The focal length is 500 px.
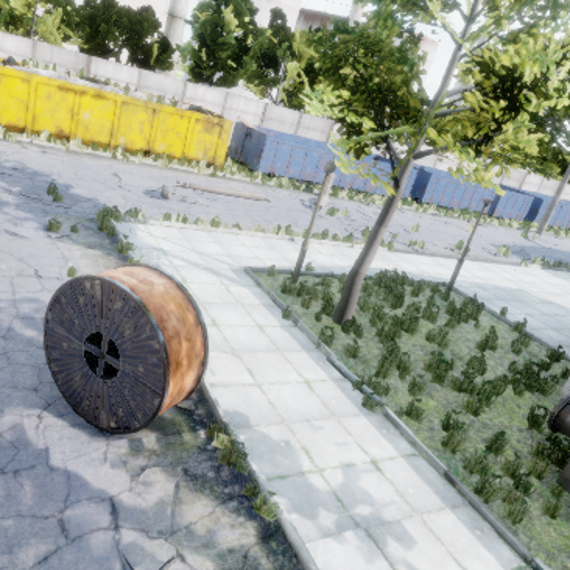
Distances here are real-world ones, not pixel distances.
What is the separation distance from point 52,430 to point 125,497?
1403 millimetres

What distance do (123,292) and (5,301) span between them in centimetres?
422

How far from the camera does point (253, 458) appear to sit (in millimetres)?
6909

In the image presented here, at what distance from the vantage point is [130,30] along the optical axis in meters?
32.4

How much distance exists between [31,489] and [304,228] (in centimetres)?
1555

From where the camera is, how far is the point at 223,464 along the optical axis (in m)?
6.63

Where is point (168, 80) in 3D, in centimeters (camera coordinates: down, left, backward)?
(-1266, 721, -3002)

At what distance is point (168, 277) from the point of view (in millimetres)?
6522

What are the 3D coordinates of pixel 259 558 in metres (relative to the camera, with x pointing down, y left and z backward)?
(2.97, 0.30, -5.52)

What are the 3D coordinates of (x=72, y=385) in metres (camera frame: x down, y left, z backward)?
(1.34, 2.85, -6.55)

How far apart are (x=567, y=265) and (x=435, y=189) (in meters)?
10.6

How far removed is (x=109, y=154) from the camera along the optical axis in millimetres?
21893

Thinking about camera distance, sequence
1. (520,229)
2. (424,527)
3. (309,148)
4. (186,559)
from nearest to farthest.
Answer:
(186,559)
(424,527)
(309,148)
(520,229)

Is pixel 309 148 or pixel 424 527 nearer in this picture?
pixel 424 527

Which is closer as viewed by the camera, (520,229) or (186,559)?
(186,559)

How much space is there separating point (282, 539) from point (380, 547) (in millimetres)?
1211

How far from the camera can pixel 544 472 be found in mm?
8422

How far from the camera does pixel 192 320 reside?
6.34 metres

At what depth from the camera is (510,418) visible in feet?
33.4

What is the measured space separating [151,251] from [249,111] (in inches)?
918

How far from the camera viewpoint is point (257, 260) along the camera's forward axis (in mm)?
14586

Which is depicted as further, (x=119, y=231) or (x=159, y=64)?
(x=159, y=64)

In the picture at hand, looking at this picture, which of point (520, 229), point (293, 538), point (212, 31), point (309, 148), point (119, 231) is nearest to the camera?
point (293, 538)
